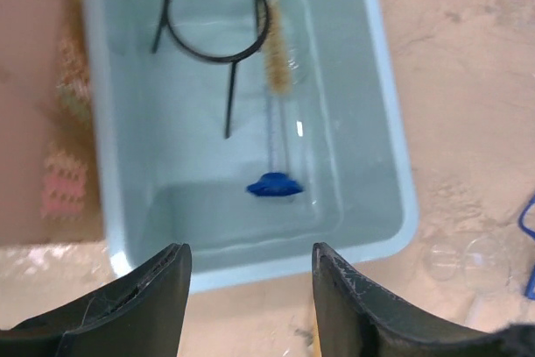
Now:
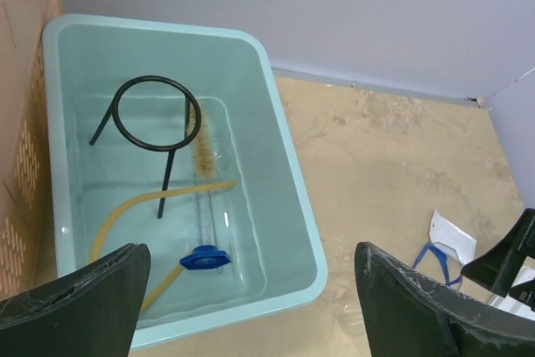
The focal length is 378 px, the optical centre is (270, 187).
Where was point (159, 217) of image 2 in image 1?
[226, 137]
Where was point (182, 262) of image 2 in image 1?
[249, 189]
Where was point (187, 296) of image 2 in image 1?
[255, 224]
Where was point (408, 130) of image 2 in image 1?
out of view
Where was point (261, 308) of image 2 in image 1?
hidden
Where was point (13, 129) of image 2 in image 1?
[43, 40]
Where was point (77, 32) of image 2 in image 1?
out of view
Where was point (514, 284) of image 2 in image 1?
out of view
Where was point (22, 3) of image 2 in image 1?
out of view
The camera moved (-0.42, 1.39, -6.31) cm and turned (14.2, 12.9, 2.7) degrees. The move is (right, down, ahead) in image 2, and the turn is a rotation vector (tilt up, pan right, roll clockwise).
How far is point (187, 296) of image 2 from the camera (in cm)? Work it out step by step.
Match in image 1: (255, 224)
Lens distortion: small
Corrected for the turn = (255, 224) rotated by (-14.2, -12.9, -2.7) degrees = (168, 330)
Disparity in y = 330 - 296 = 34 px
Pixels from centre = 330 - 187 = 143 px
Depth = (focal length * move down - pixels from centre * move ahead) / disparity = (378 * 1.39 - 143 * (-6.31)) / 34 = (525.42 - (-902.33)) / 34 = 1427.75 / 34 = 42.0 cm
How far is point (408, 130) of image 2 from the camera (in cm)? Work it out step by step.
Match in image 1: out of view, so can't triangulate
Depth by eye ~ 68.2 cm
